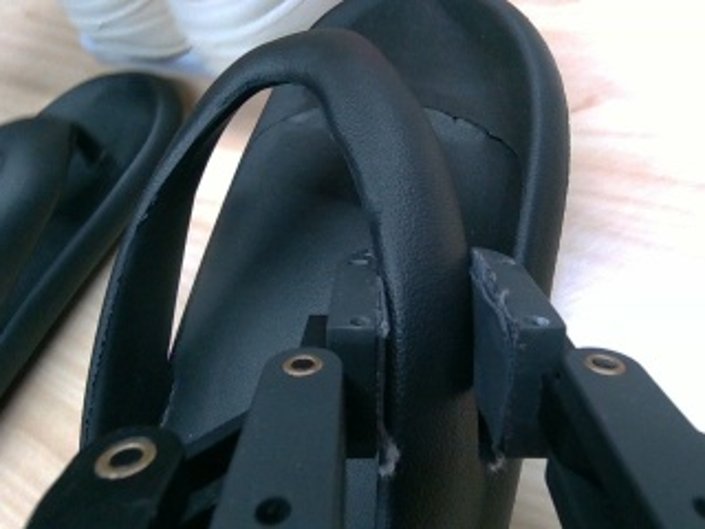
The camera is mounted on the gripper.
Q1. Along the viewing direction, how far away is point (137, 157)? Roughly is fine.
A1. Seen from the camera, point (137, 157) lies at a depth of 10 inches.

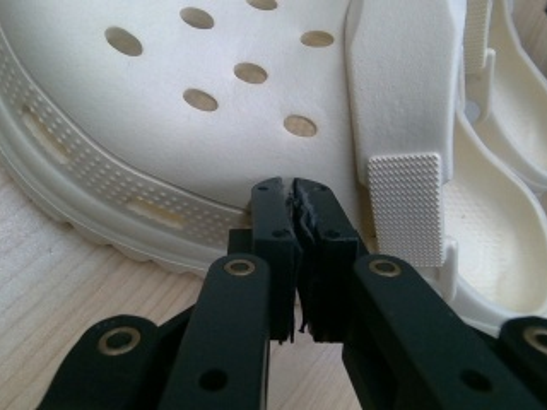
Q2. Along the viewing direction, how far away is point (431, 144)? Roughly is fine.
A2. Seen from the camera, point (431, 144) lies at a depth of 4 inches.

